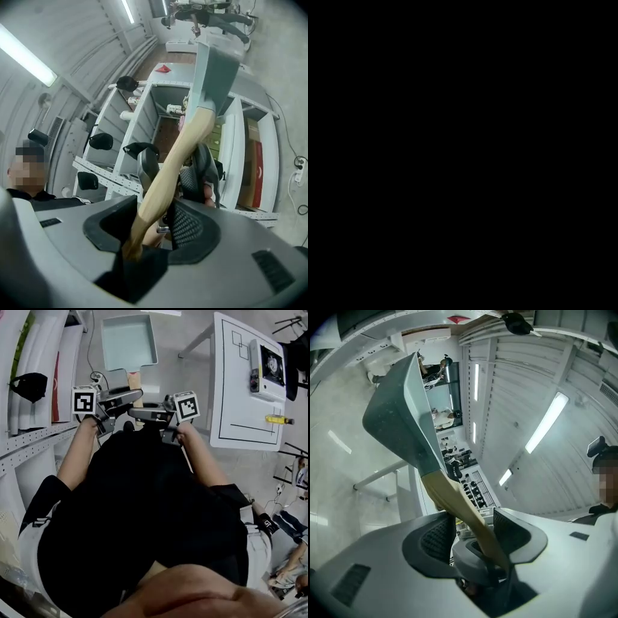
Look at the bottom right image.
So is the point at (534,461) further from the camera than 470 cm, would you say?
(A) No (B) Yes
A
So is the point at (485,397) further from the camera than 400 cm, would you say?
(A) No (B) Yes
A
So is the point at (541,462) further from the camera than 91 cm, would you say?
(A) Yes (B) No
A
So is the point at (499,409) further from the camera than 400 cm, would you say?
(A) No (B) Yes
A
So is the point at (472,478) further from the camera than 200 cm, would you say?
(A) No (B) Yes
B
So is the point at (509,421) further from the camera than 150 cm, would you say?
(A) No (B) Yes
B
